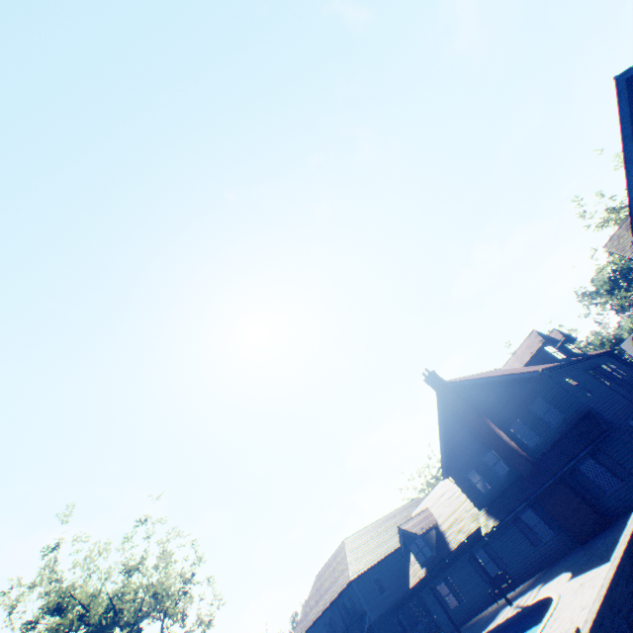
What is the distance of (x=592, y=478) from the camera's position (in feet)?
56.2

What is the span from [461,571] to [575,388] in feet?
50.6

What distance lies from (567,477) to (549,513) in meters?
2.36

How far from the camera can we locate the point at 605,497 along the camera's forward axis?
1670 centimetres

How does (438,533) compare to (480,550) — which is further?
(438,533)

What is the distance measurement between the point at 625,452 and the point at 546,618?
934 cm

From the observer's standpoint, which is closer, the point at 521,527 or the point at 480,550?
the point at 521,527

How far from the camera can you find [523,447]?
19719 mm

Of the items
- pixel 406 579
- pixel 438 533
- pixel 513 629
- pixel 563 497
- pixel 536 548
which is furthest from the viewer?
pixel 406 579

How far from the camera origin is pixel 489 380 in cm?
2097

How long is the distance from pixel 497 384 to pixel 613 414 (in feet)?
18.9

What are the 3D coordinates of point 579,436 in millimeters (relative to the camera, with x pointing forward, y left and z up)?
(17031, -14131, -6467)

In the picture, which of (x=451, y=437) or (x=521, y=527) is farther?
(x=451, y=437)

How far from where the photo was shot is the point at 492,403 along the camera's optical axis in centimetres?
2122

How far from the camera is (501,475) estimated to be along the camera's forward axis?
852 inches

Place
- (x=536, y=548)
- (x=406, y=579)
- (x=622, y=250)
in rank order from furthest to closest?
(x=406, y=579)
(x=622, y=250)
(x=536, y=548)

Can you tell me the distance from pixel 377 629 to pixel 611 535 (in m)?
24.8

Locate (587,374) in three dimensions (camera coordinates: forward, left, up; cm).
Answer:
(2242, -1923, -410)

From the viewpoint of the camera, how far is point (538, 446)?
752 inches

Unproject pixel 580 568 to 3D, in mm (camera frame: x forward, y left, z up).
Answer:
(14133, -11770, -11240)

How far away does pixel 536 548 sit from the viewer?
19.2 meters

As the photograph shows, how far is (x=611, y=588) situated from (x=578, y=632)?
7.53 feet

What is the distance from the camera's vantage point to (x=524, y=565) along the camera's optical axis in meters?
19.7
